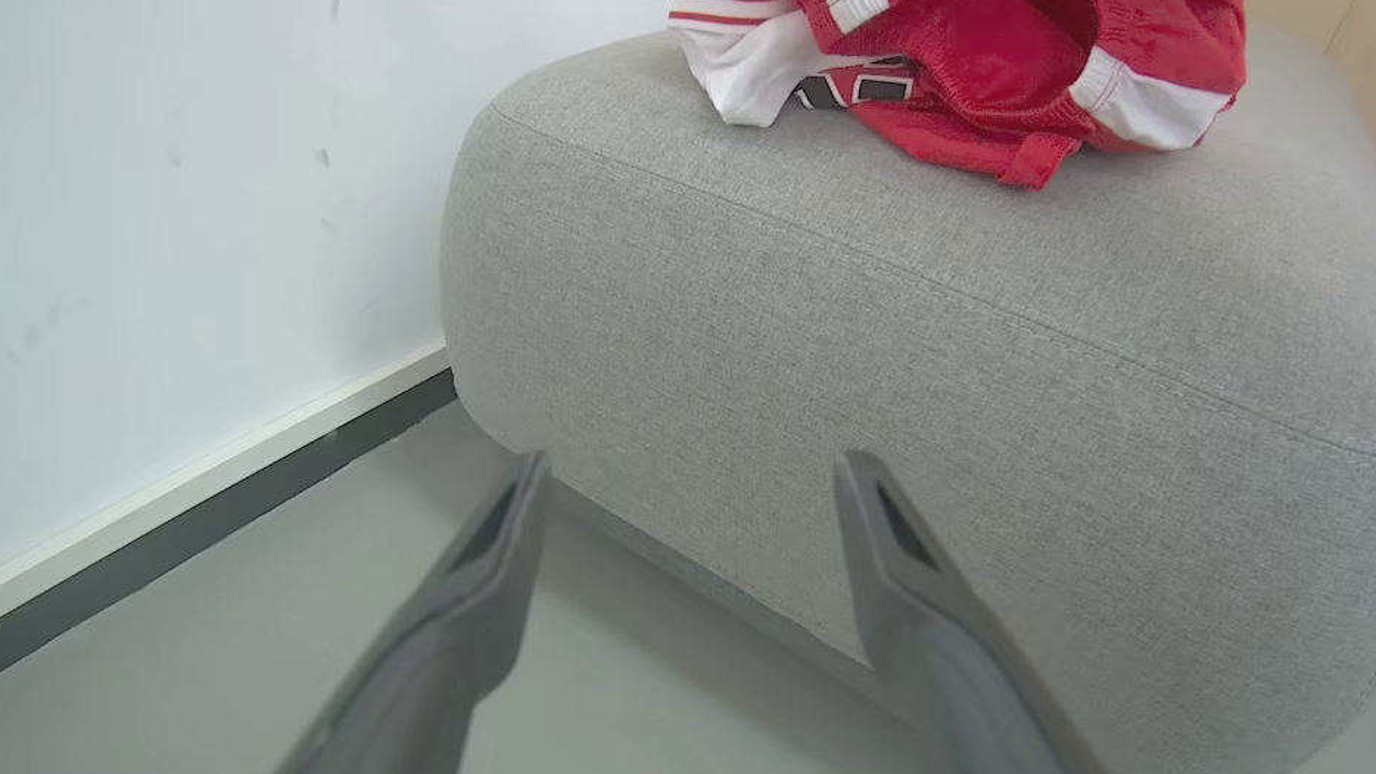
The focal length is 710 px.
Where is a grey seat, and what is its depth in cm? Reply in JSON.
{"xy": [995, 373], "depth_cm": 30.0}
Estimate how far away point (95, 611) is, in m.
0.472
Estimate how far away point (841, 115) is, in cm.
37.0
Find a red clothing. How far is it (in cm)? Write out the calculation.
Location: (967, 22)
Edge pixels: (676, 39), (1245, 39)
Span in the image = 1245 - 676 = 569 px
True span: about 27.4 cm
Depth = focal length * true span / span in the image = 710 * 27.4 / 569 = 34.2 cm
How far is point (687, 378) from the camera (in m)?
0.373
